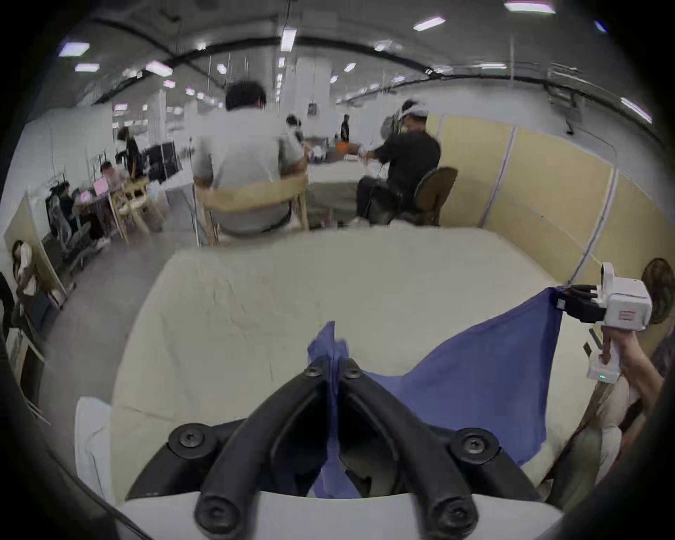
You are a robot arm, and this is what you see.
Depth of pixel (411, 130) minus depth of pixel (207, 341), in centimeters? No need to be exact. Tell me briefly. -> By about 76 centimeters.
Between pixel (378, 325) and pixel (470, 220), what's the distance, in centimeters? No need to be exact. Tell me briefly. -> Just about 181 centimeters.
Where along the depth axis is pixel (377, 335), counting from the camera, in centimeters? No need to be exact. Tell me briefly. -> About 49 centimeters.
